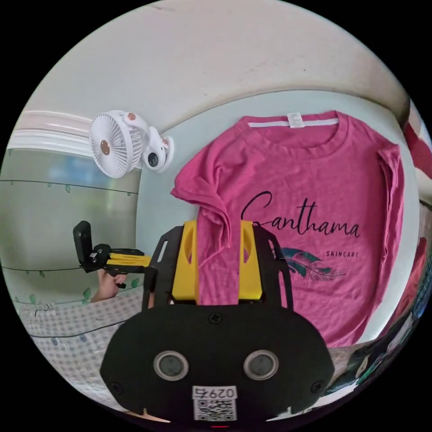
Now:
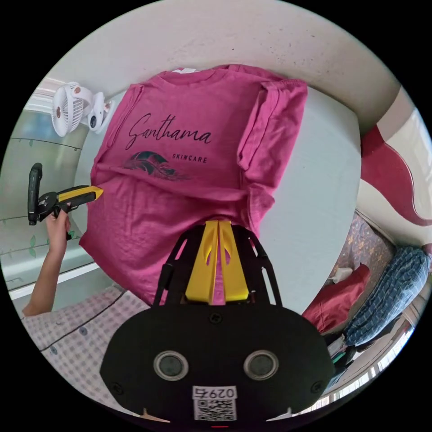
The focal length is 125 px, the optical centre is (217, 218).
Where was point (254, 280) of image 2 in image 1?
on the gripper
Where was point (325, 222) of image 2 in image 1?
out of view
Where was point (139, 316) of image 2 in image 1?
on the gripper
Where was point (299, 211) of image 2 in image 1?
out of view
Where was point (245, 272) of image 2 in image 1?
on the gripper
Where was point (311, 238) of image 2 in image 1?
out of view
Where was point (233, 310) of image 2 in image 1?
on the gripper
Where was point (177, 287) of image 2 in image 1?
on the gripper
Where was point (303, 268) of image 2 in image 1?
out of view
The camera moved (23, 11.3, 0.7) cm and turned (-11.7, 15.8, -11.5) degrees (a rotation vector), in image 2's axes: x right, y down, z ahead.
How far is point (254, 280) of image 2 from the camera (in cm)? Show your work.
Match in image 1: it moves with the camera, so can't triangulate
Depth ~ 6.5 cm
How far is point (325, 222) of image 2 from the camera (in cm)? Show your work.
Match in image 1: out of view, so can't triangulate
Depth ~ 17.8 cm
